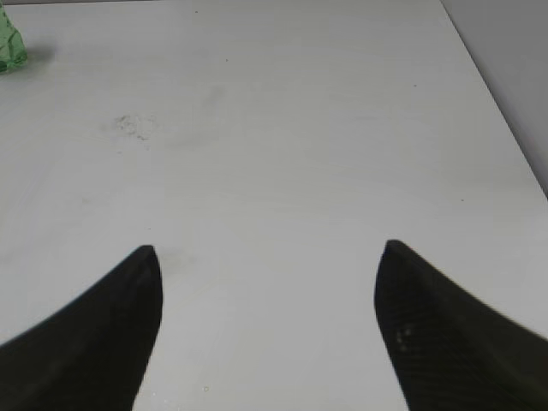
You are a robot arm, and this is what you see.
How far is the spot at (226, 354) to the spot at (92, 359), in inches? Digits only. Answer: 10.4
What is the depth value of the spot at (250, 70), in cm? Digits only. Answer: 53.1
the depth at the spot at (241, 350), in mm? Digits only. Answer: 324
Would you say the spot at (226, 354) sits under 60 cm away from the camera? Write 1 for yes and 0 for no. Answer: 1
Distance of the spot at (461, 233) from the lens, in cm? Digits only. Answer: 38.6
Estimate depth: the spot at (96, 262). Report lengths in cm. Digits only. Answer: 36.9
